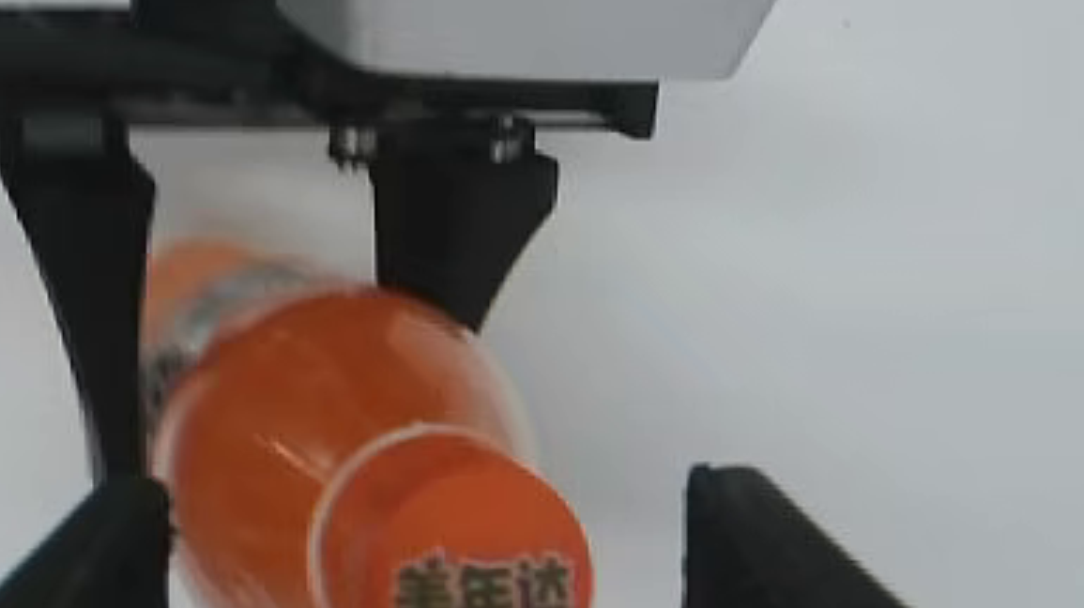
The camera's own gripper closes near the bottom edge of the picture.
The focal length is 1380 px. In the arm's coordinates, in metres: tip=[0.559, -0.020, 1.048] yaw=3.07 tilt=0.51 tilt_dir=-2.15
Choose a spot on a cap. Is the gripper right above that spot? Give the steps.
Cap: at (463, 578)
Going straight down, the gripper lands at: (328, 508)
Gap right in the picture ≈ 0.015 m
Gap up in the picture ≈ -0.008 m
Picture right, in the arm's axes = (cos(yaw), sin(yaw)) = (cos(3.07), sin(3.07)) = (-0.997, 0.072)
Picture up, in the arm's axes = (-sin(yaw), cos(yaw)) = (-0.072, -0.997)
Move = gap right * picture right + gap up * picture up = 0.015 * (-0.997, 0.072) + (-0.008) * (-0.072, -0.997) = (-0.014, 0.009) m
Goal = tip + move = (0.559, -0.020) + (-0.014, 0.009) = (0.545, -0.011) m
Distance to move = sqrt((-0.014)^2 + 0.009^2) = 0.017 m
Lined up (within 0.02 m)? 0.017 < 0.02, so yes
